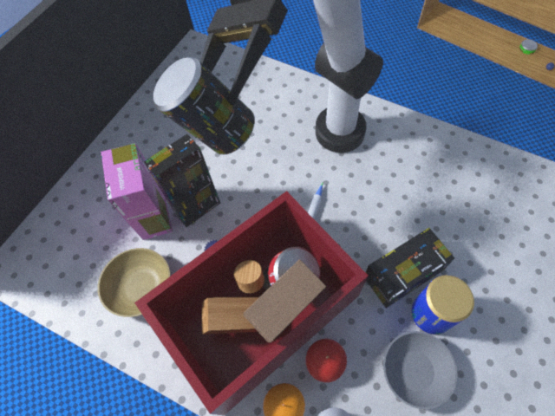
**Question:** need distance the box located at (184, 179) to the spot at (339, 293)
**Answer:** 319 mm

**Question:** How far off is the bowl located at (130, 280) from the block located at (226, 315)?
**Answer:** 220 mm

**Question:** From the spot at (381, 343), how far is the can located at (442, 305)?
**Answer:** 141 mm

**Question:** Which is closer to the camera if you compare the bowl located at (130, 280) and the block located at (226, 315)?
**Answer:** the block

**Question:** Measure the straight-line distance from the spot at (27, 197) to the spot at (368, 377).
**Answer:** 723 mm

